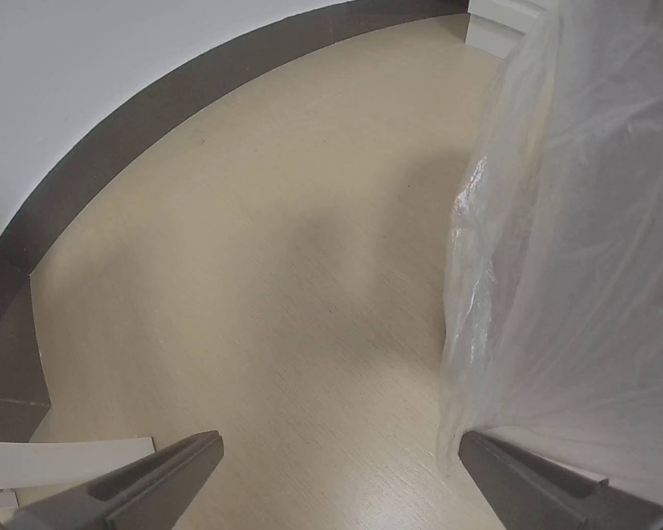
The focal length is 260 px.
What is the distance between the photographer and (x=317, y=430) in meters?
0.182

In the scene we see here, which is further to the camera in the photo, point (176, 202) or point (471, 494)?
point (176, 202)

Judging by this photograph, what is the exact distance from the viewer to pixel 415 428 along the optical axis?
17.5 centimetres

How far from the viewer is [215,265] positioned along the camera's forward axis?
0.881 feet

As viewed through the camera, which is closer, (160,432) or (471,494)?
(471,494)

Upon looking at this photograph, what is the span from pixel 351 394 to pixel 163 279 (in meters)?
0.239

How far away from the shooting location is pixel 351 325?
22.3 cm

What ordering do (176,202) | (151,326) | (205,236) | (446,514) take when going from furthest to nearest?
(176,202), (205,236), (151,326), (446,514)

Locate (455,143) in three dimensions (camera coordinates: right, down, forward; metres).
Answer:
(0.168, -0.173, 0.330)

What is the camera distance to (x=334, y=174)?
1.025ft

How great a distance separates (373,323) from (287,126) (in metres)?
0.318

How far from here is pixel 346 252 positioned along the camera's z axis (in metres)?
0.258

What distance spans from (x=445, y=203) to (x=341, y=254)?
133mm

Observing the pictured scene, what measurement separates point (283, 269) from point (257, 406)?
13.1 cm

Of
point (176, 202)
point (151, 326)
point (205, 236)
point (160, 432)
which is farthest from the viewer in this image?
point (176, 202)

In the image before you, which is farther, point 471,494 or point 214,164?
point 214,164

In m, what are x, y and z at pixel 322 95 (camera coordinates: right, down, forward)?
(-0.017, -0.290, 0.413)

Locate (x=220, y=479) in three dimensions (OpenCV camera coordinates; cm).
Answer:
(-9.8, 18.0, 16.6)

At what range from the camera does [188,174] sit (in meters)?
0.352

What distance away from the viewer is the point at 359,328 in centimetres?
22.1

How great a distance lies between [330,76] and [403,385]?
527 mm

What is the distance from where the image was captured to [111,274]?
286 mm

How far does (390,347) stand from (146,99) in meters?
0.530
